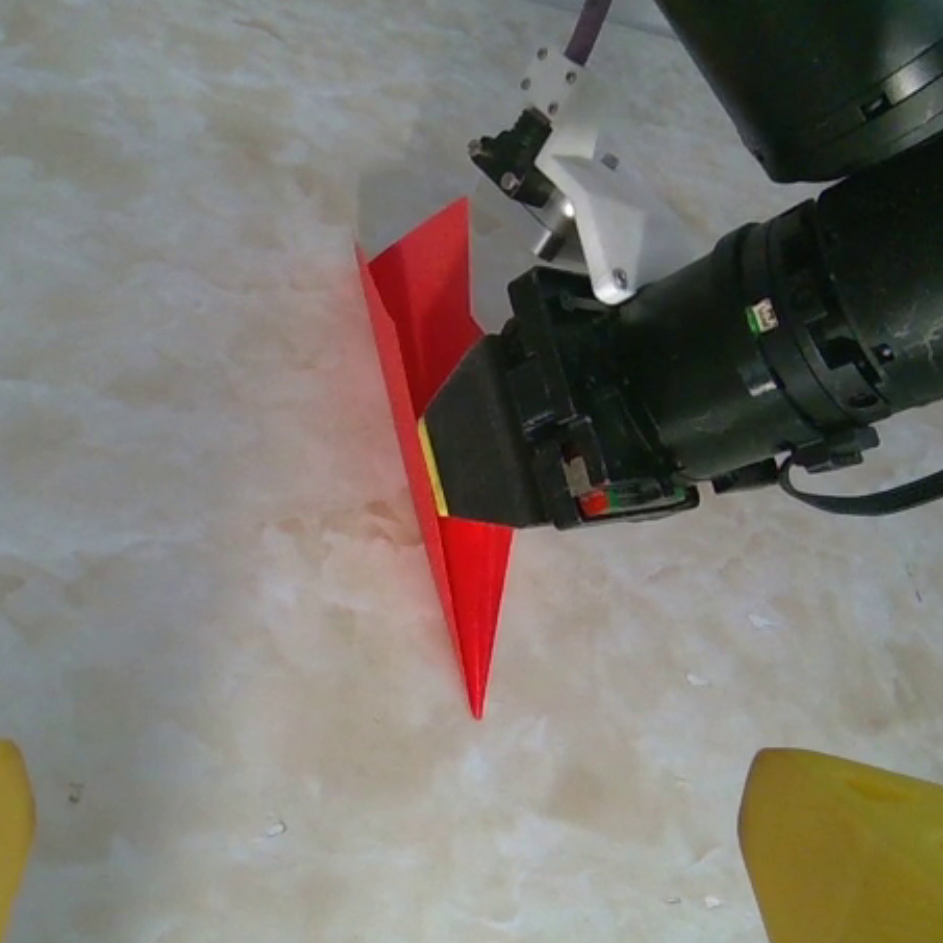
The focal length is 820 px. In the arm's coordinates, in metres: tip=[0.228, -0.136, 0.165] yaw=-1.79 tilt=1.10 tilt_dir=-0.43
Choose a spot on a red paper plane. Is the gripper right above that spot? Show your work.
Red paper plane: pixel (461, 585)
Where the gripper would land: (159, 934)
Gap right in the image ≈ 0.085 m
Gap up in the image ≈ 0.111 m
Image right, in the arm's axes = (cos(yaw), sin(yaw)) = (cos(-1.79), sin(-1.79)) = (-0.217, -0.976)
Image up, in the arm's axes = (-sin(yaw), cos(yaw)) = (0.976, -0.217)
Move = gap right × image right + gap up × image up = 0.085 × (-0.217, -0.976) + 0.111 × (0.976, -0.217) = (0.090, -0.107) m
Target = tip + move = (0.228, -0.136) + (0.090, -0.107) = (0.318, -0.243) m
Distance to move = √(0.090² + (-0.107)²) = 0.140 m
Lined up (within 0.02 m)? 0.140 ≥ 0.02, so no
